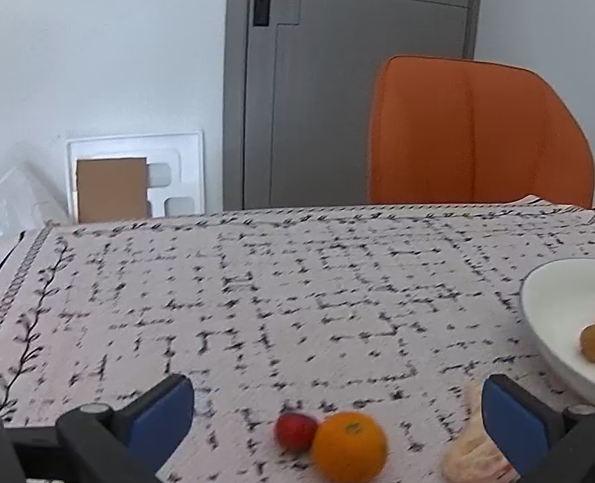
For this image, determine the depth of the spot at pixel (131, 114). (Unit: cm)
162.2 centimeters
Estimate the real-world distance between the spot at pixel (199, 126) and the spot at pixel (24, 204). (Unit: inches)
24.7 inches
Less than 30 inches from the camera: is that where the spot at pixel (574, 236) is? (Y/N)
Y
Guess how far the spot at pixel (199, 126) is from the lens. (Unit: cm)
168.3 centimeters
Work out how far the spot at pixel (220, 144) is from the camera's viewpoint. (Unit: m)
1.720 meters
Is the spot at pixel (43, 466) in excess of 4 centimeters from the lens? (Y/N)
Y
